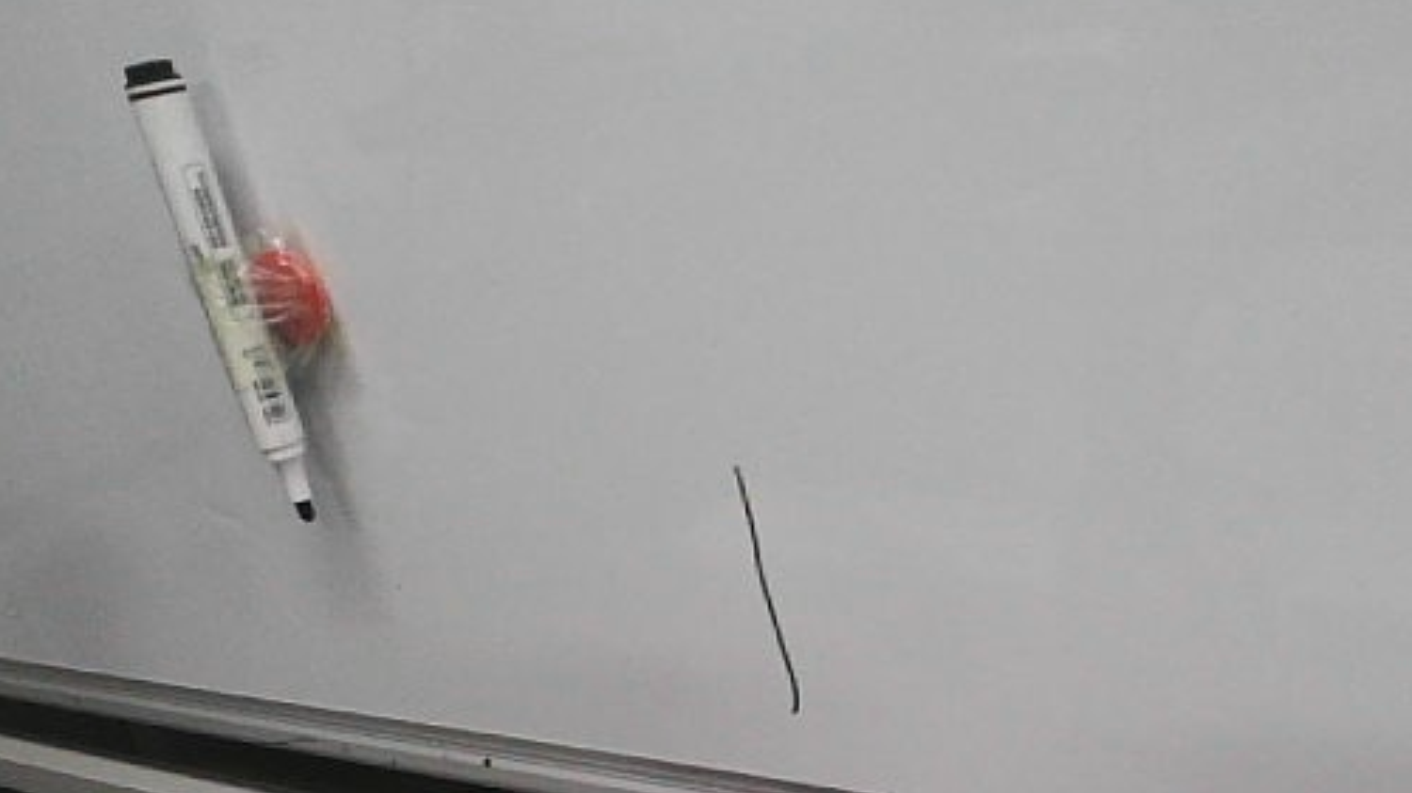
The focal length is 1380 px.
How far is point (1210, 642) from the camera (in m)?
0.32
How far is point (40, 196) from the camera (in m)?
0.46
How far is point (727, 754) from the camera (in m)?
0.41
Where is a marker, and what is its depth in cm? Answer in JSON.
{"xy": [159, 91], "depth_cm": 38.0}
